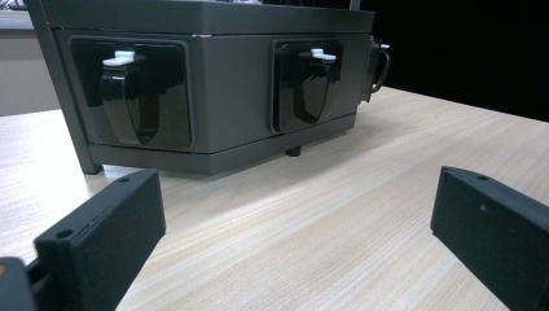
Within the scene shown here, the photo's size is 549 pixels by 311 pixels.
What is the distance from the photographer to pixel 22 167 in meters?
0.196

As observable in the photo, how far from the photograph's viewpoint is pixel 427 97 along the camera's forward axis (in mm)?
458

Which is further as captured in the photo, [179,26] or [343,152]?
[343,152]

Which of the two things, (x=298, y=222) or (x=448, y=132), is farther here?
(x=448, y=132)

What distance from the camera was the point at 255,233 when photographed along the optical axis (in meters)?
0.144

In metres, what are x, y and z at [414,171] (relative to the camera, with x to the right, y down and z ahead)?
(0.107, 0.012, 0.214)

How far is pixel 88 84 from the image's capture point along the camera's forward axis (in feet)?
0.509

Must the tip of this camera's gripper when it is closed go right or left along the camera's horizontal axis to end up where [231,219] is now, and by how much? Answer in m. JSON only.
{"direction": "left", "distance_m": 0.033}

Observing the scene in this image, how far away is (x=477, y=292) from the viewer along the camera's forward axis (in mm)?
117

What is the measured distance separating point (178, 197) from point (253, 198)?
0.149ft

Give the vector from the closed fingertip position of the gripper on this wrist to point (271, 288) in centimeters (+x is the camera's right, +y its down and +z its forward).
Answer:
(-1.1, 4.7, 0.1)

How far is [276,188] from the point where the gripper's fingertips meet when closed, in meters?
0.072

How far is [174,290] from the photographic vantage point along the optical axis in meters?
0.111

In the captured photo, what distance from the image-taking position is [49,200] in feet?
0.536

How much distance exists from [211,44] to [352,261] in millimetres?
129

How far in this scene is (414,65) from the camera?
869 mm

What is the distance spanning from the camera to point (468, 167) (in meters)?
0.224

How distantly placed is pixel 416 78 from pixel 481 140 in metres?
0.670

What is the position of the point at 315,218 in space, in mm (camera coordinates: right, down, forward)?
(23, 35, 158)

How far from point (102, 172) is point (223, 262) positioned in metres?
0.124

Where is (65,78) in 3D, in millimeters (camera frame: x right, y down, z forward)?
(-119, -44, 159)

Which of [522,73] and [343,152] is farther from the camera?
[522,73]

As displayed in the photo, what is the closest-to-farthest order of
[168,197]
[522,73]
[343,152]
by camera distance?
[168,197]
[343,152]
[522,73]

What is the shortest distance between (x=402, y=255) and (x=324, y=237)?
3.7cm

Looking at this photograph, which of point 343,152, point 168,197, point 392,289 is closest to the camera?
point 392,289

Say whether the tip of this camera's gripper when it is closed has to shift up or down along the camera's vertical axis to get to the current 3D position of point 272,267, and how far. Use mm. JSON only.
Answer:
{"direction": "down", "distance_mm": 42}

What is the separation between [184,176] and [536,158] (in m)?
0.300
